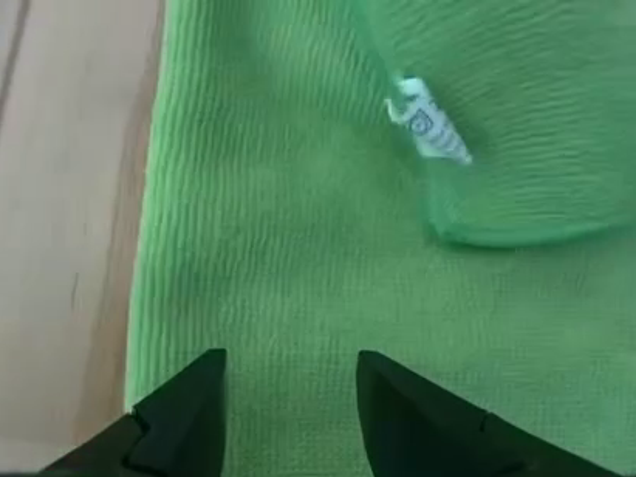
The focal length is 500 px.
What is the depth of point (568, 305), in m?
0.13
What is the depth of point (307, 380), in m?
0.12
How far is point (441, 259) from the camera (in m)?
0.13
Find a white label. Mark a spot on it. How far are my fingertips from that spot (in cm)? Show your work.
Where the fingertips would meet: pixel (293, 371), depth ~ 11.0 cm
White label: pixel (429, 127), depth ~ 12.7 cm
Forward = object depth - fingertip depth = 12.7 - 11.0 = 1.7 cm
Right of the fingertips ~ 3.6 cm
Down from the fingertips ~ -5.9 cm
Straight-line distance = sqrt(forward**2 + right**2 + down**2) = sqrt(1.7**2 + 3.6**2 + (-5.9)**2) = 7.1 cm
